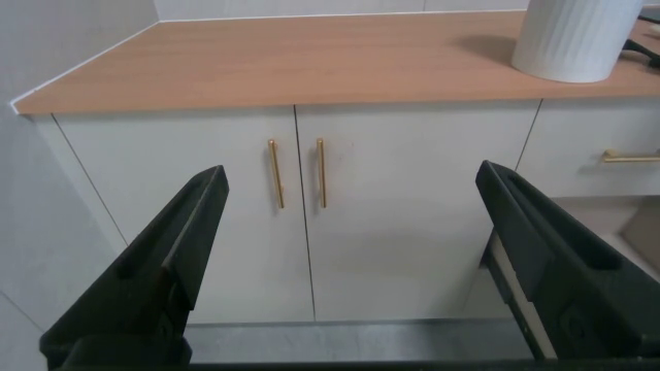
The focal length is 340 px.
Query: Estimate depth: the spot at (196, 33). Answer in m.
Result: 0.862m
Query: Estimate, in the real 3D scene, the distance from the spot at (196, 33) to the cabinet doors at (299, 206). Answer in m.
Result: 0.550m
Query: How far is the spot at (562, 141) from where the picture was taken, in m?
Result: 0.603m
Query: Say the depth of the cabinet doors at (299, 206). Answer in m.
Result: 0.683m
